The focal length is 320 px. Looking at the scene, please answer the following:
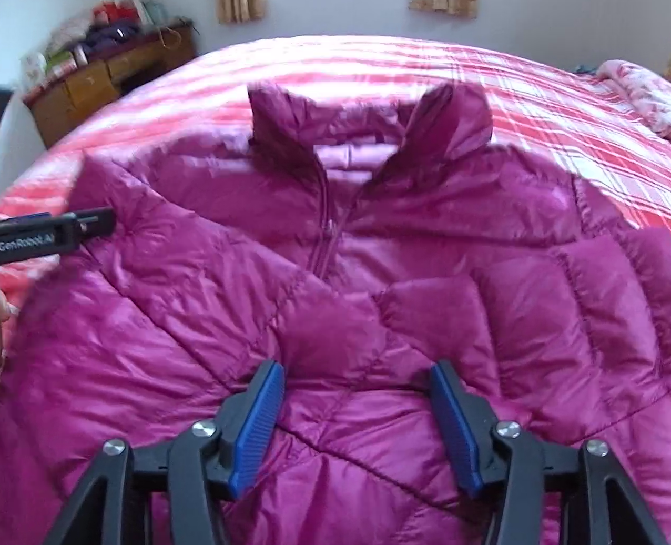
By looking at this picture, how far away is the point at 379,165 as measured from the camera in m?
0.210

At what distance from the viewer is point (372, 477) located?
0.287 feet

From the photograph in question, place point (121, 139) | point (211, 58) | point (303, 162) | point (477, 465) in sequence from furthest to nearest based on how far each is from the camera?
point (211, 58), point (121, 139), point (303, 162), point (477, 465)

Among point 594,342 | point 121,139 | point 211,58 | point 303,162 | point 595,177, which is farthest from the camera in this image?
point 211,58

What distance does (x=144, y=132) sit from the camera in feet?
1.295

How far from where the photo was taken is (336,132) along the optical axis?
0.802ft

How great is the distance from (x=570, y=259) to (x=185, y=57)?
2.467m

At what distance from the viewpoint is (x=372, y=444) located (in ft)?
0.315

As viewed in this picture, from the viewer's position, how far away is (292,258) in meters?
0.163

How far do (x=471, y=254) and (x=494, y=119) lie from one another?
0.294 meters

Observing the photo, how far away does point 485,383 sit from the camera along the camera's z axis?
0.107 m

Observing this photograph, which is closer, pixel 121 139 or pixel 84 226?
pixel 84 226

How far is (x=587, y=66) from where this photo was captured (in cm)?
113.5

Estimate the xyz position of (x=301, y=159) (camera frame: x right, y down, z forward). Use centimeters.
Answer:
(-2.4, -7.9, 21.5)

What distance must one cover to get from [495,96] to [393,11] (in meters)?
1.530

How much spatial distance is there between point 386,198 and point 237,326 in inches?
4.61

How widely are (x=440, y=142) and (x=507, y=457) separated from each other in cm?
18.0

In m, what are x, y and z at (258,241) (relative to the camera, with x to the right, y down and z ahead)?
(-0.042, -0.017, 0.172)

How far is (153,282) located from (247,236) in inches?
2.17

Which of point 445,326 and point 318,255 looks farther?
point 318,255

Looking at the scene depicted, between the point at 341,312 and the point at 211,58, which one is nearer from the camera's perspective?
the point at 341,312

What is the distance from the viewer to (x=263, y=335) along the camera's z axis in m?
0.124

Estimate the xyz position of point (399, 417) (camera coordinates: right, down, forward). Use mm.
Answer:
(22, 50, 102)
